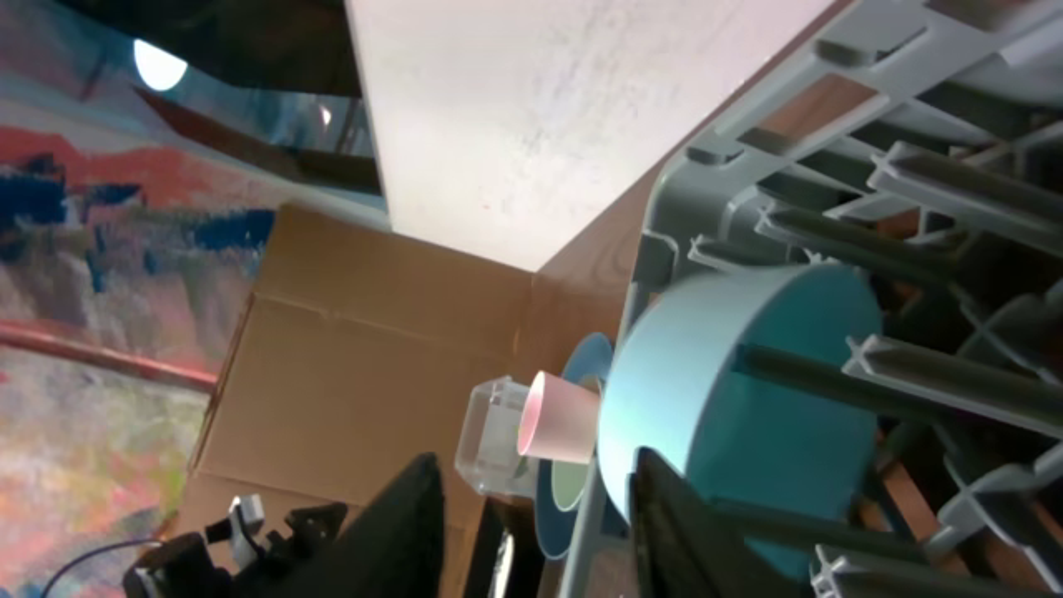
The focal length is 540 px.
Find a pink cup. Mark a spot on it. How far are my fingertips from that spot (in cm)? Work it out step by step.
Where the fingertips would meet: at (525, 494), depth: about 9.5 cm
Pink cup: at (558, 417), depth: about 44.9 cm
Forward = object depth - fingertip depth = 44.9 - 9.5 = 35.4 cm
Right of the fingertips: about 2.7 cm
Down from the fingertips: about 6.6 cm
Distance = sqrt(forward^2 + right^2 + down^2) = sqrt(35.4^2 + 2.7^2 + 6.6^2) = 36.1 cm
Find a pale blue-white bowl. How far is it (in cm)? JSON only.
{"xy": [769, 447], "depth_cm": 21.5}
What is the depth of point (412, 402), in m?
1.214
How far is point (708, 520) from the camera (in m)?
0.069
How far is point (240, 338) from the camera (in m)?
1.177
